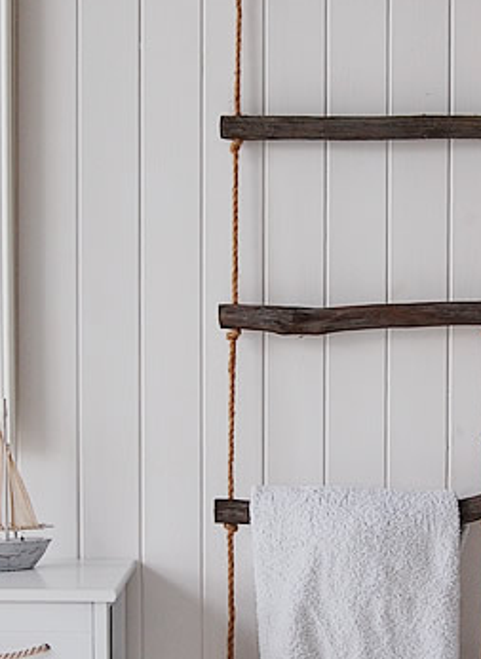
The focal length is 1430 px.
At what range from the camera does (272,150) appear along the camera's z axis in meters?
2.22

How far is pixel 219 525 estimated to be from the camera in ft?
7.28

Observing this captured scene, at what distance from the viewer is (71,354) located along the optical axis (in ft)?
7.35

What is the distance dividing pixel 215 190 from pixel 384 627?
28.2 inches

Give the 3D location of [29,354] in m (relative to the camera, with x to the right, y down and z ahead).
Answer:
(-0.33, 0.04, 2.24)

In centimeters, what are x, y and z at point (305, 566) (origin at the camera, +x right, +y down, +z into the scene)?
(9, 35, 208)

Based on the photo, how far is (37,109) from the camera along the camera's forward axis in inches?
88.5

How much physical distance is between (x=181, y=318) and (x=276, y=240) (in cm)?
19

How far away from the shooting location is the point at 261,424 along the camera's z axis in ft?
7.28

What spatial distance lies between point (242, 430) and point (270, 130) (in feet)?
1.51

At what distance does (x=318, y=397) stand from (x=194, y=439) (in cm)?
20

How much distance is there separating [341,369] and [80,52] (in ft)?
2.07

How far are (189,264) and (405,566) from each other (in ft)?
1.88

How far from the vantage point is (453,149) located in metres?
2.21

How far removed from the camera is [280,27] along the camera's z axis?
7.30 ft

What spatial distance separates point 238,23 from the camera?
7.30 ft

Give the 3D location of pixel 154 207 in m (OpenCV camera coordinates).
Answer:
(-0.13, -0.19, 2.24)

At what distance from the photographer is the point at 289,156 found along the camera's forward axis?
2.22 m
